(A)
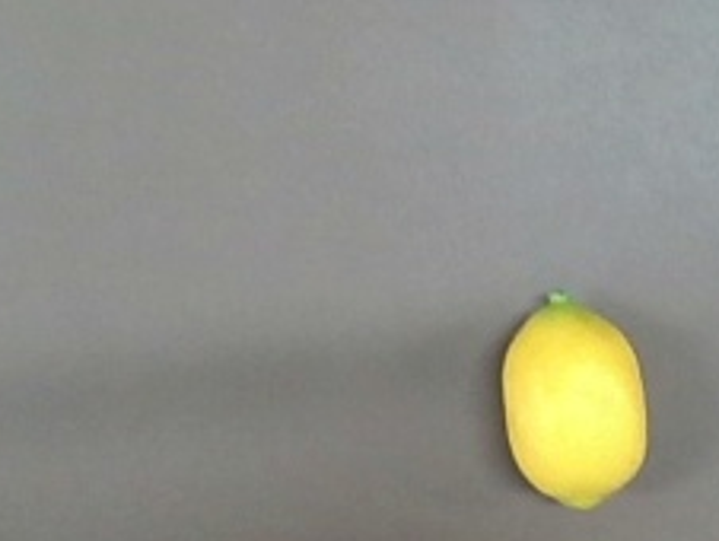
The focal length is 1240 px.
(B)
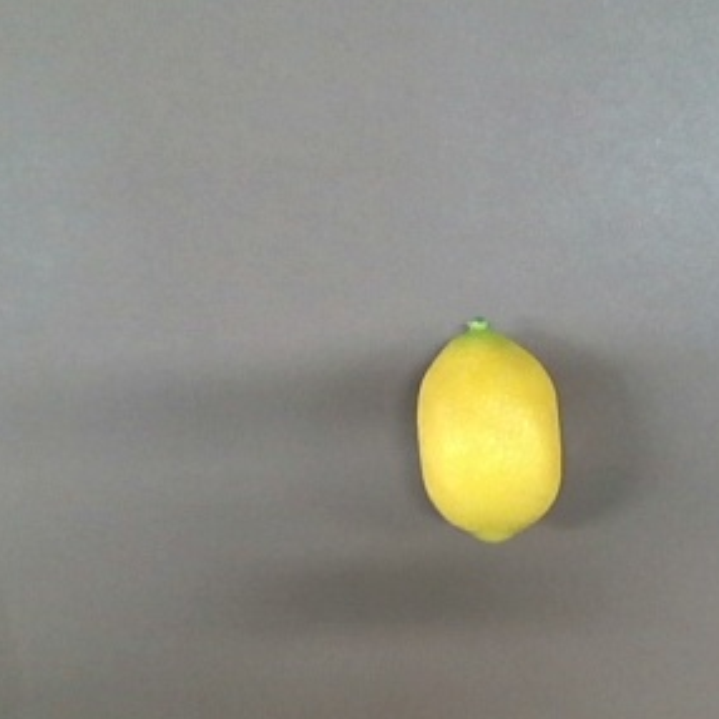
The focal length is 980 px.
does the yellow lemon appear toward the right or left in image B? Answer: Right.
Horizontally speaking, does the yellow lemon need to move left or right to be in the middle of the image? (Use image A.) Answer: Left.
